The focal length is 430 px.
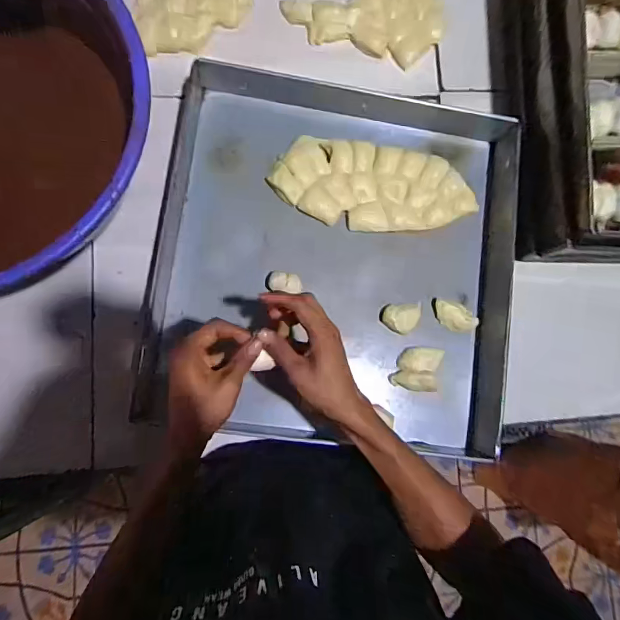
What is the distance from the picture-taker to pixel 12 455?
516 millimetres

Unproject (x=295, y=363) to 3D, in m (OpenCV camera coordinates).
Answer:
(-0.014, 0.051, 0.406)

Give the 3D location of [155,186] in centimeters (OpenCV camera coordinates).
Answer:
(-20.4, -16.4, 56.6)

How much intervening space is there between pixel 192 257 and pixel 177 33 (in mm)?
321

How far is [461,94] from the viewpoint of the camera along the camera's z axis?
651mm

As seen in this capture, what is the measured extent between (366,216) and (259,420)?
31.3 cm

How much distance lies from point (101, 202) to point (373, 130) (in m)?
0.380

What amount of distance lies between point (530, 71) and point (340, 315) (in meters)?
0.431

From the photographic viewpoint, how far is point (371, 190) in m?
0.599

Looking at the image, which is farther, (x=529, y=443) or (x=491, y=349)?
(x=529, y=443)

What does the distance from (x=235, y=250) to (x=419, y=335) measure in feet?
0.923

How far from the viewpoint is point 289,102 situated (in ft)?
1.951

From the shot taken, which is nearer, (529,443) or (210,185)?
(210,185)

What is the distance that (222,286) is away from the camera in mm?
582

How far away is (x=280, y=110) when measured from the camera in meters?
0.595

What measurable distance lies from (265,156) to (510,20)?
0.424m

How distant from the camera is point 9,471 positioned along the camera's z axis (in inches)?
20.13

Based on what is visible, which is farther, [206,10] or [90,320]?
[206,10]

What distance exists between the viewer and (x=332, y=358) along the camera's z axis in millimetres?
421

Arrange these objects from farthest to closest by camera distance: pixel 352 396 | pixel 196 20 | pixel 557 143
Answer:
pixel 196 20
pixel 557 143
pixel 352 396

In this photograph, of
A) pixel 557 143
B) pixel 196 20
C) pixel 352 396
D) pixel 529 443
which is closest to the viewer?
pixel 352 396

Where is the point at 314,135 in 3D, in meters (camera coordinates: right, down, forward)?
(0.006, -0.249, 0.608)

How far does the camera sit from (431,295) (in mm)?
604
